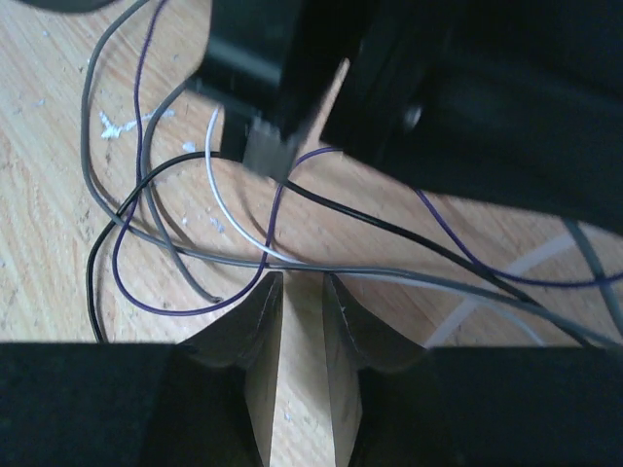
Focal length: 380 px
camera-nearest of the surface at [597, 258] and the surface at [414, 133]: surface at [414, 133]
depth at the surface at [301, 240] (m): 0.161
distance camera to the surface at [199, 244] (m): 0.171
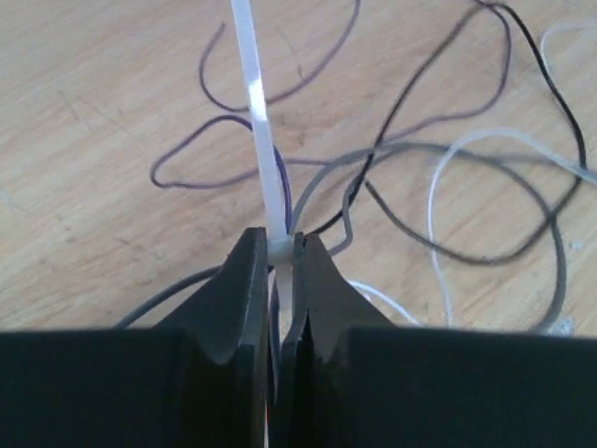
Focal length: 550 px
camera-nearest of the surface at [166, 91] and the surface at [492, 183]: surface at [492, 183]
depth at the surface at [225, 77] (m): 0.353
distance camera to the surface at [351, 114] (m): 0.329
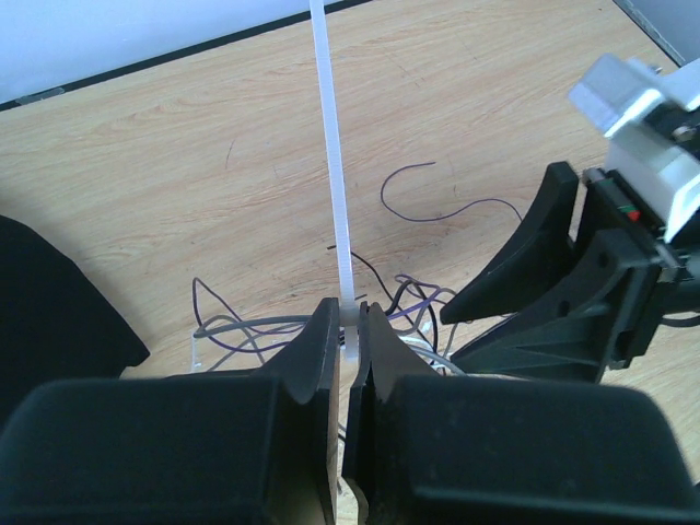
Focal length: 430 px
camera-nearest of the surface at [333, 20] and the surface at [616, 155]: surface at [616, 155]
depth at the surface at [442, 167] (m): 0.523
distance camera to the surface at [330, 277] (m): 0.462
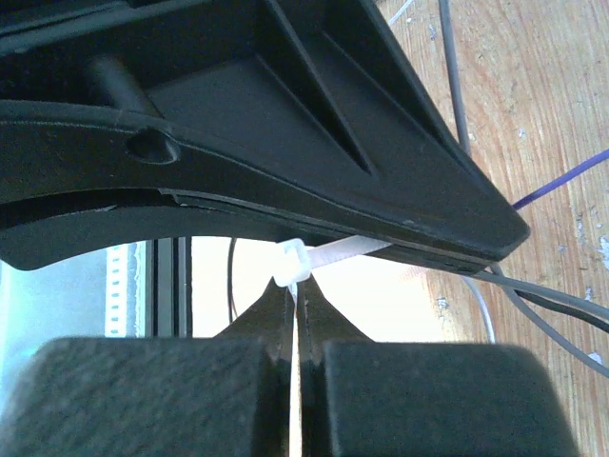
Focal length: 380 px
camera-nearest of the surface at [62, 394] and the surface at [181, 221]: surface at [62, 394]
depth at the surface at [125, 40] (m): 0.068
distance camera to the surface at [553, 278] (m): 0.141
